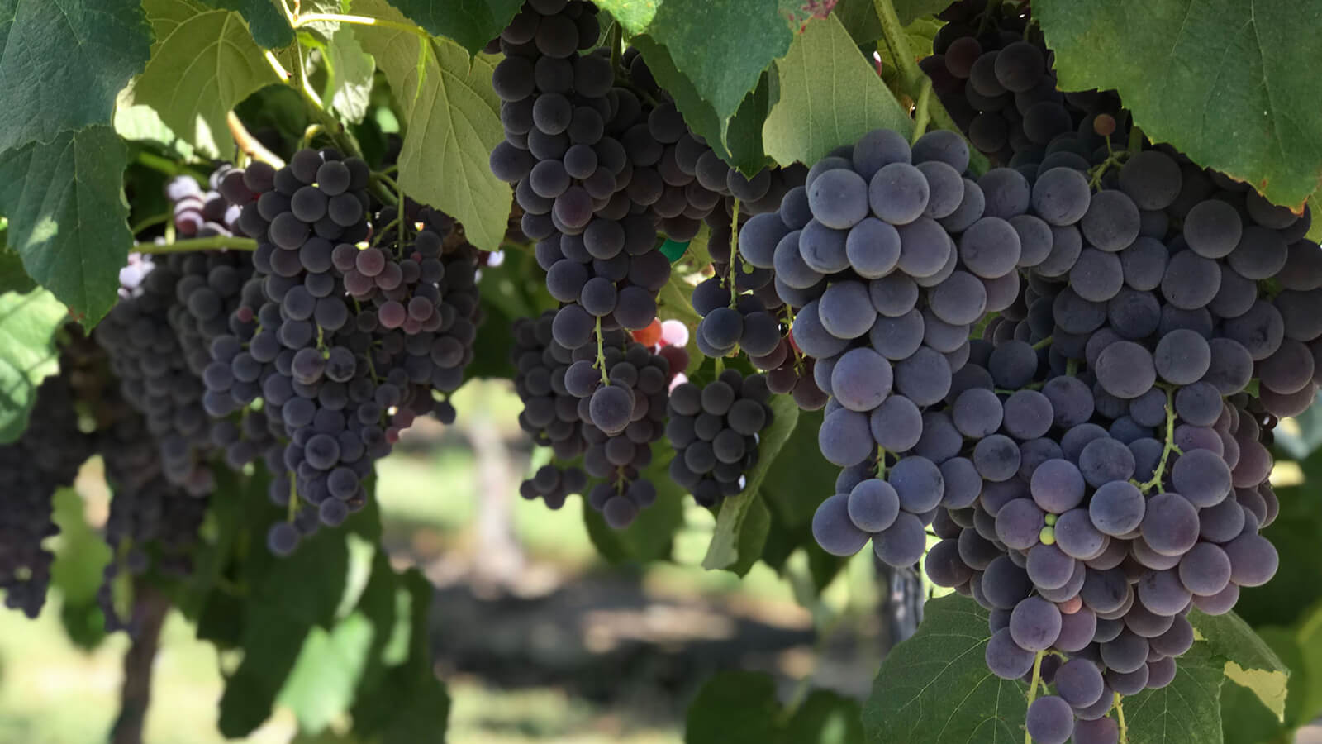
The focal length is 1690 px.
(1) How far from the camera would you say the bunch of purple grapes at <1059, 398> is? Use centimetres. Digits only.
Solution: 52.5
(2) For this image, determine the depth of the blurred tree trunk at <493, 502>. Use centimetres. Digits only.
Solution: 471.9
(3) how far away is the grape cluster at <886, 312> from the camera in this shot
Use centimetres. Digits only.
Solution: 50.9
